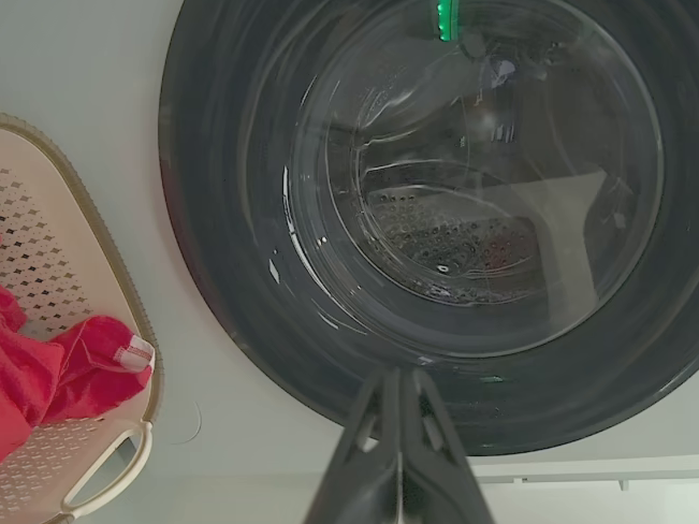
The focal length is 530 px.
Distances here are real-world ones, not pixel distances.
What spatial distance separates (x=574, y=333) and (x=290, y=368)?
24.2 centimetres

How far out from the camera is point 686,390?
1.275 ft

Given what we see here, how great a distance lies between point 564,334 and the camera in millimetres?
423

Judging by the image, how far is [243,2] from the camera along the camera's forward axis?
0.37 meters

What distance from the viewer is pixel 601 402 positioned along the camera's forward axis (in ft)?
1.28

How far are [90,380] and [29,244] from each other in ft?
0.38

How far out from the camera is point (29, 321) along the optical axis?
449mm

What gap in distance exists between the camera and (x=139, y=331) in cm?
45.3

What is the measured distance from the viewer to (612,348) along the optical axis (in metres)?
0.40

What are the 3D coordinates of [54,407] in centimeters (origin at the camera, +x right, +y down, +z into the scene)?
(-23.6, 11.8, 44.2)

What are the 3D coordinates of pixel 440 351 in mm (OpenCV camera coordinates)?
(81, 79, 453)

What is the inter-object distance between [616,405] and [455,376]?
0.13m

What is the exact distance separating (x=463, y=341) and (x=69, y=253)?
325mm

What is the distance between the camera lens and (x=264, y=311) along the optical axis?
0.45 metres
